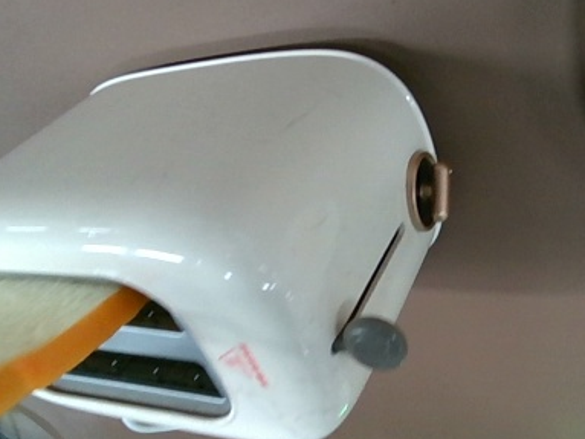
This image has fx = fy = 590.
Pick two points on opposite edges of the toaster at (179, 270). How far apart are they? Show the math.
Actual size ≈ 24.5 cm
Endpoints: (55, 402), (376, 63)
Size in pixels = sqrt((376 - 55)^2 + (402 - 63)^2) = 467 px
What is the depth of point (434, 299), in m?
0.402
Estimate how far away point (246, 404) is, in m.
0.243
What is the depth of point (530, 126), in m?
0.297
